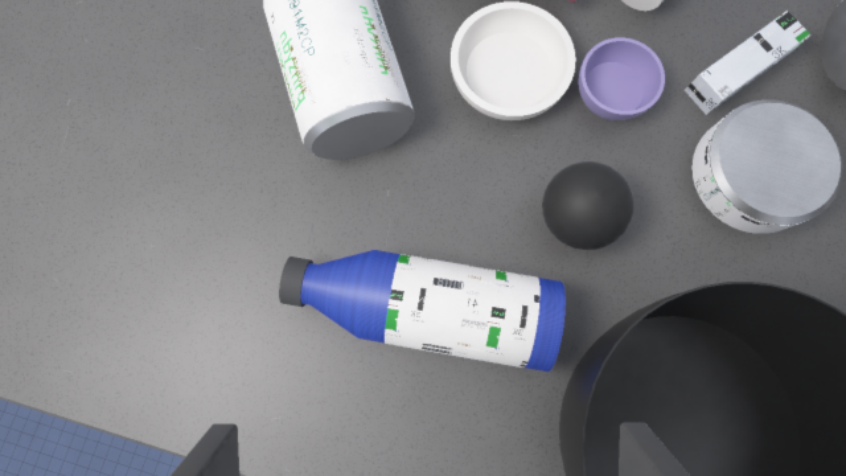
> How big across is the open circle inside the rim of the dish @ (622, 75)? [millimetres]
52 mm
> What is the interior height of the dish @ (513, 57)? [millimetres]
19 mm
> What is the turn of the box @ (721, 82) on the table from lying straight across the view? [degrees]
36°
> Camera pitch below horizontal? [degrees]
78°
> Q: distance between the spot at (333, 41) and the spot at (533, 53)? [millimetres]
153 mm
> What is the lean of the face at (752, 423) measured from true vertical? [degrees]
90°
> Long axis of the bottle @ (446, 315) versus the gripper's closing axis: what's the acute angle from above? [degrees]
10°
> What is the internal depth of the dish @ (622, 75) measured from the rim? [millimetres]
20 mm
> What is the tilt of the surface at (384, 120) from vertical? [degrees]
0°
